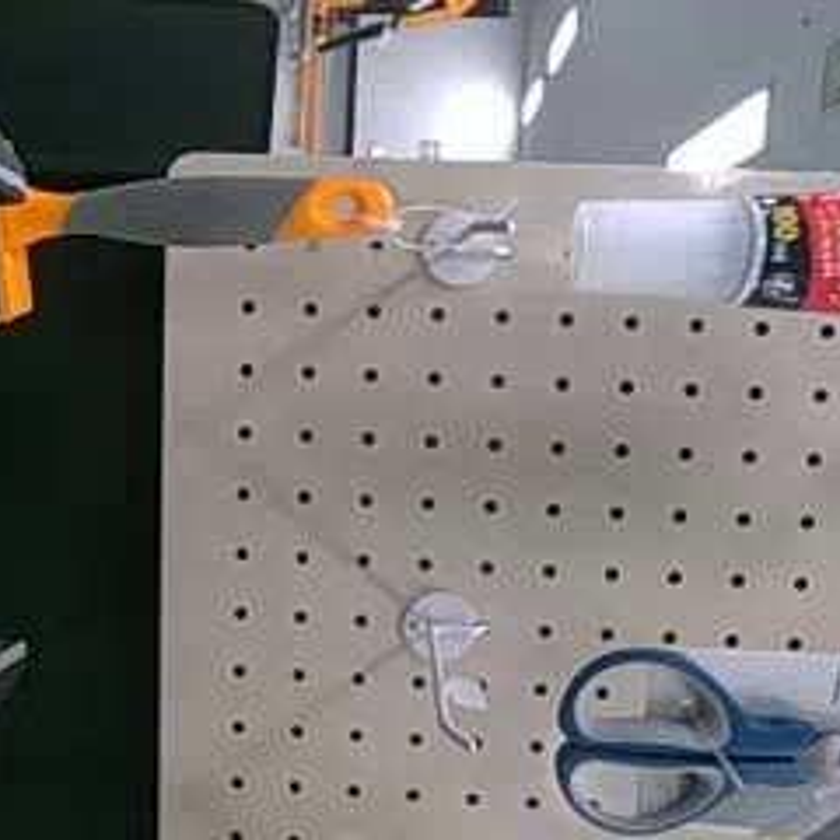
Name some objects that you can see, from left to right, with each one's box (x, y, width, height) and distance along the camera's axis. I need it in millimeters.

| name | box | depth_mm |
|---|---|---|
| white wall hook | [402, 592, 88, 160] | 352 |
| white wall hook | [424, 214, 94, 73] | 335 |

